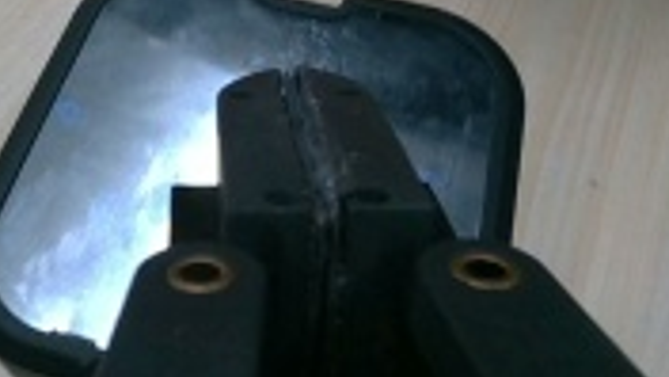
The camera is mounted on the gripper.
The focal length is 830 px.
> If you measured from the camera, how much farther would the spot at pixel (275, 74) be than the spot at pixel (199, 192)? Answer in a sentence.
My estimate is 2.9 cm.
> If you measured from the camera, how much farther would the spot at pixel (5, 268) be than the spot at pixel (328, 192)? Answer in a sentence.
My estimate is 2.4 cm.
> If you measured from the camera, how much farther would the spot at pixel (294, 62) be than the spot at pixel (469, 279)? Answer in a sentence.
My estimate is 4.8 cm.
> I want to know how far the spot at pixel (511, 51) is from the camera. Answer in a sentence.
It's 25.0 cm away.
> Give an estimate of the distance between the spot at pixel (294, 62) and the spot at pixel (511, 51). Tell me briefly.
approx 13.9 cm
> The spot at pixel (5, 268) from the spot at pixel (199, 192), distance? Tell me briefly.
Straight line: 3.6 cm.
